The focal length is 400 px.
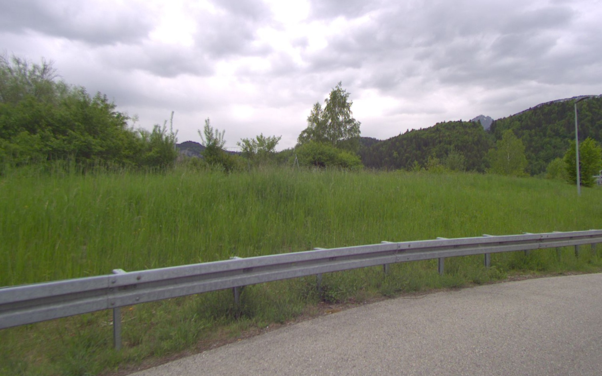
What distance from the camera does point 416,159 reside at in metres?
41.2

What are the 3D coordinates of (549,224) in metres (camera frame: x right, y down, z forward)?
(8.06, 1.13, 12.81)

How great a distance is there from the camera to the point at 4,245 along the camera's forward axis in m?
5.50

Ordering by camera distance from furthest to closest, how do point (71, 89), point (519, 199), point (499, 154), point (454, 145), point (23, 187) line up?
point (499, 154) > point (454, 145) > point (519, 199) > point (71, 89) > point (23, 187)

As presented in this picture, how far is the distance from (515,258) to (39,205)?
8918 mm

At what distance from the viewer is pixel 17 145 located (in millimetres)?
10282

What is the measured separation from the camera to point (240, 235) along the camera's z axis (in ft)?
25.0

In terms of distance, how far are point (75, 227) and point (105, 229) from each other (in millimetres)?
466

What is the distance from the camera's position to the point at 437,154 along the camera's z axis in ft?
137

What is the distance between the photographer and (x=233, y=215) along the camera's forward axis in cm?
851

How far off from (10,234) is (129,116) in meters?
8.65

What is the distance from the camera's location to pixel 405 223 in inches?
387

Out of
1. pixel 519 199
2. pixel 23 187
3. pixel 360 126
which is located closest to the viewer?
pixel 23 187

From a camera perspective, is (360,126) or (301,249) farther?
(360,126)

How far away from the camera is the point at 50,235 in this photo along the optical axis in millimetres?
5780

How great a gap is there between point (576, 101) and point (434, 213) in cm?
1876

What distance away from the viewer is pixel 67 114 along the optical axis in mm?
11899

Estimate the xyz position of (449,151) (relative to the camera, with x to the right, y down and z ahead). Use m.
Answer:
(15.30, -3.62, 40.77)

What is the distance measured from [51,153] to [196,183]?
6.45 m

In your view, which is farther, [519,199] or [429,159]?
[429,159]

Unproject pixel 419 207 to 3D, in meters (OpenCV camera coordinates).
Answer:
(3.43, 0.55, 11.45)

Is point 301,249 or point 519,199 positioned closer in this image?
point 301,249

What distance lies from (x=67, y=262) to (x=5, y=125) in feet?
26.5
